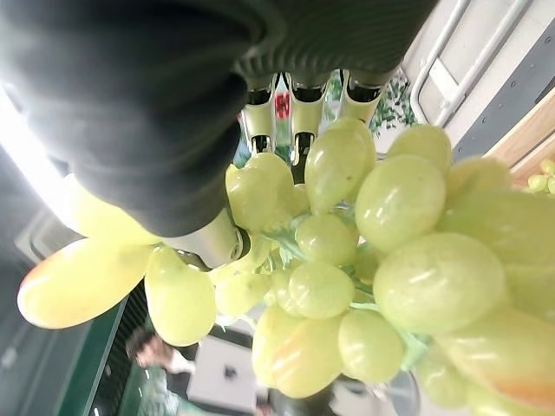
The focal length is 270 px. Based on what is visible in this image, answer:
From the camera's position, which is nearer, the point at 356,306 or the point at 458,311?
the point at 458,311

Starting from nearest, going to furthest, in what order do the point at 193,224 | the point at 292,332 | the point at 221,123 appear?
the point at 221,123 < the point at 193,224 < the point at 292,332

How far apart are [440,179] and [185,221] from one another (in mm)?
70

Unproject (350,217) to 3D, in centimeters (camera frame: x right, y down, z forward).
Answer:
(3.2, -0.1, 10.0)

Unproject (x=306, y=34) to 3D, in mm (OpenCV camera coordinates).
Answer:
(10, -44, 65)

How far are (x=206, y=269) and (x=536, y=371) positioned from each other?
0.10 meters

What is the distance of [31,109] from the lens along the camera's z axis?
0.162ft

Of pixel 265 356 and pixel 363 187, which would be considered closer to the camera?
pixel 363 187

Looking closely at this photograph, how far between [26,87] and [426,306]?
0.09m

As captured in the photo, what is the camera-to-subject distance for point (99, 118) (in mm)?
49

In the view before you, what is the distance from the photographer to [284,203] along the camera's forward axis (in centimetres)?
11.5

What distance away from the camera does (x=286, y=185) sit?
11.7 cm

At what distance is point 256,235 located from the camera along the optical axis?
116 millimetres

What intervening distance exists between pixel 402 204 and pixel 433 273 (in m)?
0.02

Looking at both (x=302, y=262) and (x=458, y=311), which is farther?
(x=302, y=262)

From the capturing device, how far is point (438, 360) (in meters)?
0.09

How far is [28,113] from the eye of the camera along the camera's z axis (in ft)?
0.17

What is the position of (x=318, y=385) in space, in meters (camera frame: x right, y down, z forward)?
(0.020, 0.062, 0.103)

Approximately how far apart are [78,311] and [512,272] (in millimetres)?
154

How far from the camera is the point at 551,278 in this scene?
0.218ft

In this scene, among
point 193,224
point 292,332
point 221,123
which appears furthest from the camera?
point 292,332

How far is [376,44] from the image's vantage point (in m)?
0.07
